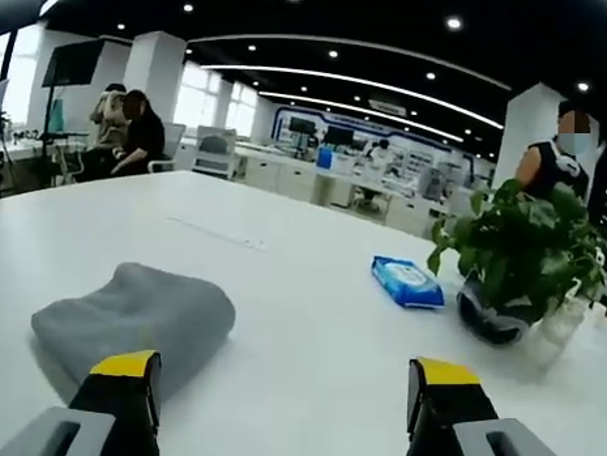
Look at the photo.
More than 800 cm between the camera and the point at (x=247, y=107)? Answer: nope
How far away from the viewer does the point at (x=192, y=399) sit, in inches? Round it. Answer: 8
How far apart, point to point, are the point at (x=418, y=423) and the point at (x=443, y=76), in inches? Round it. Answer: 191
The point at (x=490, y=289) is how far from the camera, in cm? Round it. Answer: 38
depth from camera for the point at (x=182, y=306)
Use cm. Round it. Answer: 26
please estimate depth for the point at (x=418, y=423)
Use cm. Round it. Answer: 7
